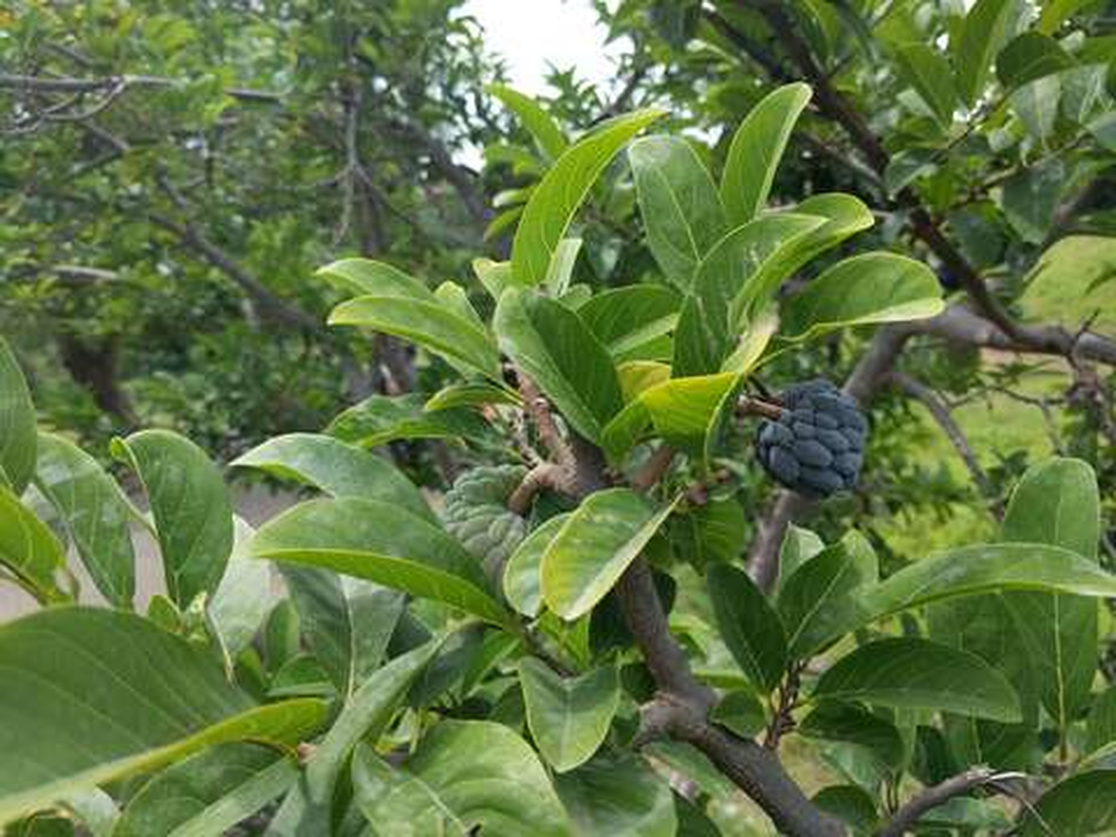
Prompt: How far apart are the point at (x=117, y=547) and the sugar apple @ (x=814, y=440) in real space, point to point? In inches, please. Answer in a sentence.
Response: They're about 10.8 in apart.

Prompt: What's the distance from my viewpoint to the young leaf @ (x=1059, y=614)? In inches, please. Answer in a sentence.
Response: Its depth is about 25.1 in.

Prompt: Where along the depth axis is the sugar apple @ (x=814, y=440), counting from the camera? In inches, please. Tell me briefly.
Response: Looks like 24.2 in.

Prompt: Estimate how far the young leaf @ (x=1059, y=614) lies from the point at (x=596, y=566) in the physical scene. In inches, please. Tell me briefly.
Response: Roughly 9.0 in.

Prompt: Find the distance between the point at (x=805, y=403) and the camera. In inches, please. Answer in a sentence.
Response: I'd estimate 24.5 in.

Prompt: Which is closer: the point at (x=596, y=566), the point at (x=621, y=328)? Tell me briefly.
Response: The point at (x=596, y=566), by the look of it.

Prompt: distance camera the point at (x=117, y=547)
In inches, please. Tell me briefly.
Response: Depth: 22.7 in.

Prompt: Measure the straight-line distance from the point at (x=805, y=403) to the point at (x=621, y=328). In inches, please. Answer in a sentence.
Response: They're about 3.2 in apart.

